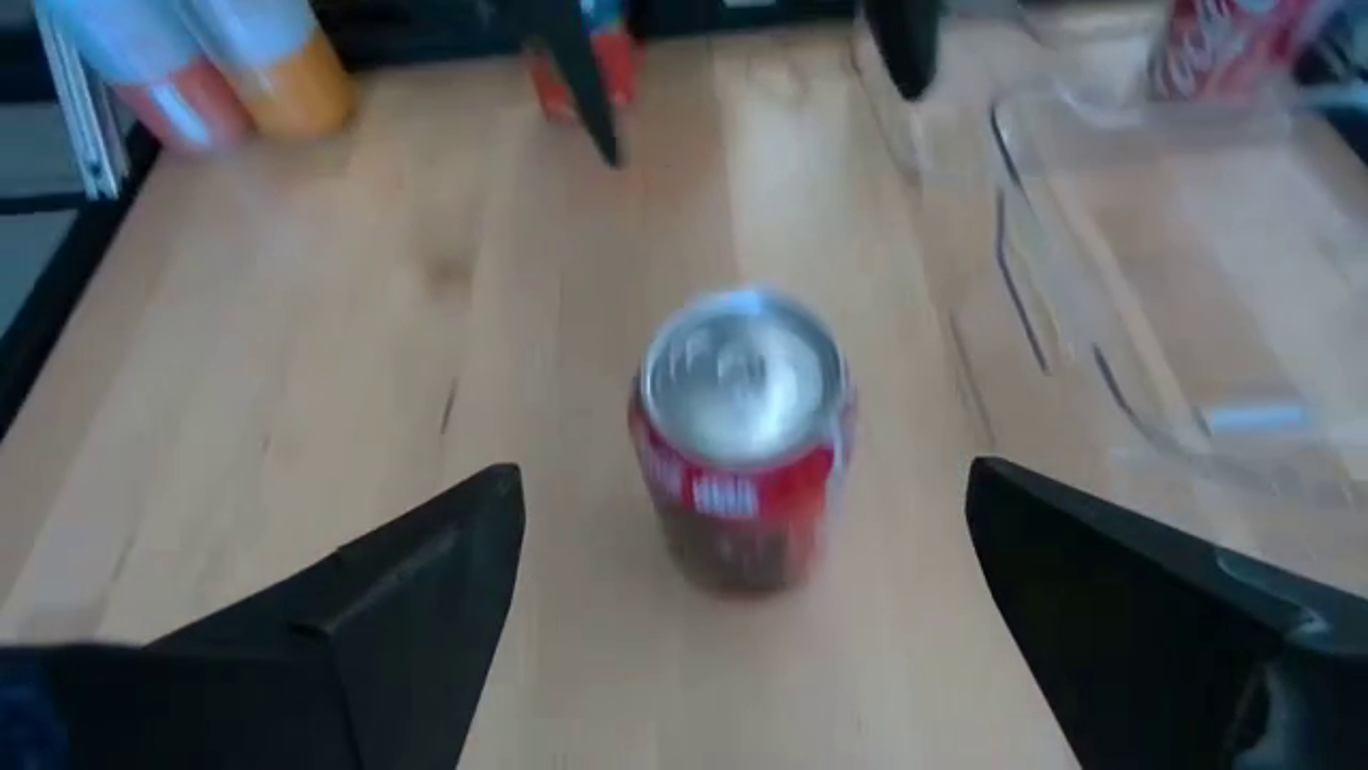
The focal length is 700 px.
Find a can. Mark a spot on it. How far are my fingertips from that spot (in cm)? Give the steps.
Where the fingertips would meet: pixel (750, 504), depth ≈ 10.9 cm
Can: pixel (744, 437), depth ≈ 17.9 cm
Ahead = object depth − fingertip depth = 17.9 − 10.9 = 7.0 cm
Right of the fingertips ≈ 0.6 cm
Down from the fingertips ≈ -0.5 cm
Distance = √(ahead² + right² + down²) = √(7.0² + 0.6² + (-0.5)²) = 7.0 cm
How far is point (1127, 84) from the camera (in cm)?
40.8
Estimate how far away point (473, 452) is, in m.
0.317
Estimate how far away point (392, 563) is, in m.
0.070
